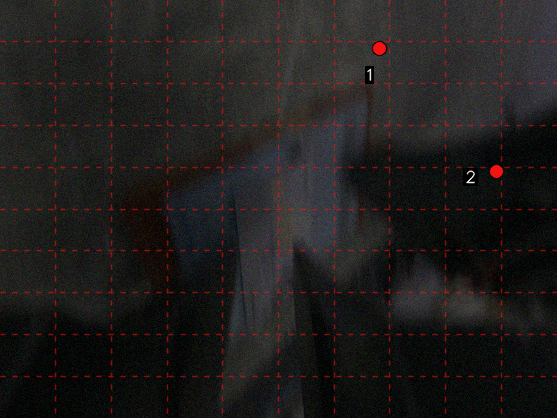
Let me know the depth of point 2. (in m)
approximately 0.158m
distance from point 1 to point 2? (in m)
approximately 0.095m
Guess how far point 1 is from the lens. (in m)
approximately 0.196m
